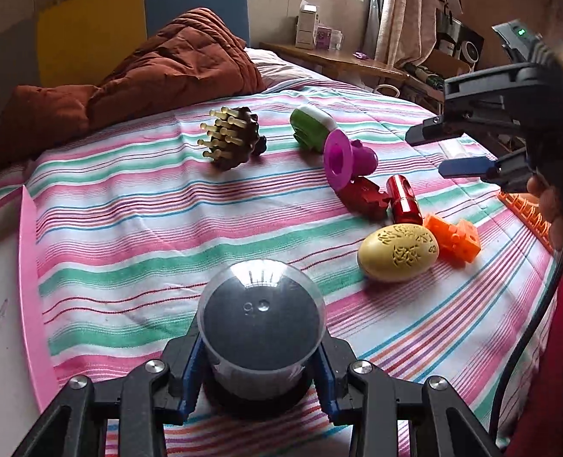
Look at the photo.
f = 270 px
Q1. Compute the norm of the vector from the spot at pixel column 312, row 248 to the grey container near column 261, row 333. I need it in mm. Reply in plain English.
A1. The estimated distance from the grey container near column 261, row 333 to the spot at pixel column 312, row 248 is 123 mm.

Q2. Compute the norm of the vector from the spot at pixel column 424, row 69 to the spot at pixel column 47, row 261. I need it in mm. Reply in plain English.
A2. The estimated distance from the spot at pixel column 47, row 261 to the spot at pixel column 424, row 69 is 1942 mm.

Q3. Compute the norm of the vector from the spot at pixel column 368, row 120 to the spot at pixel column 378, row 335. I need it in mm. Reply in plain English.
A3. The estimated distance from the spot at pixel column 378, row 335 to the spot at pixel column 368, row 120 is 381 mm.

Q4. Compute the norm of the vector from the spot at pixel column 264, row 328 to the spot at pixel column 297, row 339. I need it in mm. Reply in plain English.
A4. The estimated distance from the spot at pixel column 297, row 339 to the spot at pixel column 264, row 328 is 10 mm.

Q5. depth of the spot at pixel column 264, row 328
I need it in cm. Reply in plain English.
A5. The estimated depth of the spot at pixel column 264, row 328 from the camera is 7.3 cm.

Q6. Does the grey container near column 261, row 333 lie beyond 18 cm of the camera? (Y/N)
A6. N.

